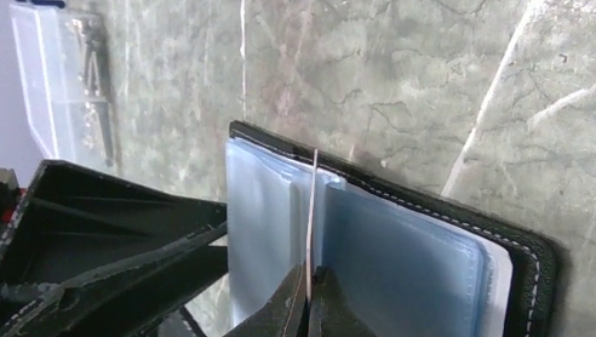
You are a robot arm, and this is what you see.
1. Depth to the spot at pixel (x=408, y=295), please. Use inches.
5.4 inches
2. Depth to the spot at pixel (x=167, y=73), please. Use inches.
12.1 inches
3. Depth to the spot at pixel (x=57, y=22), please. Use inches.
16.3 inches
